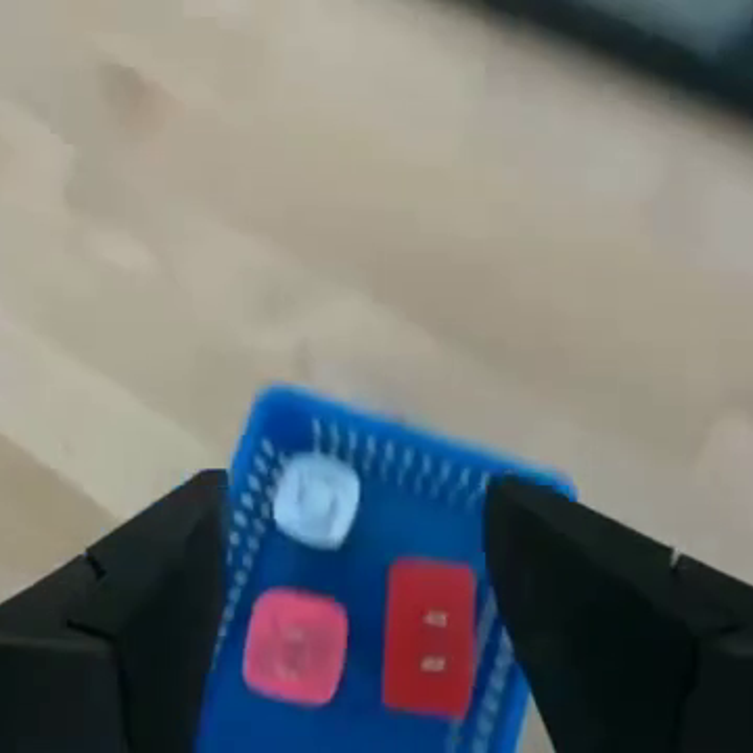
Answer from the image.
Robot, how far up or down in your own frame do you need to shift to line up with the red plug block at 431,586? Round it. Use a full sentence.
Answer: In tool coordinates, the vertical delta from the gripper's pointing axis to the red plug block at 431,586 is 8 centimeters down.
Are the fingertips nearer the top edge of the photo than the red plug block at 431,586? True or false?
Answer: True.
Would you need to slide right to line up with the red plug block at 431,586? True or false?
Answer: true
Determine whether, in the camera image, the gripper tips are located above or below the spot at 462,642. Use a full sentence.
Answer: In the camera image, the gripper tips are above the spot at 462,642.
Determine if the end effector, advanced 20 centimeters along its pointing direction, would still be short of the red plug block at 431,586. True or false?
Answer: false
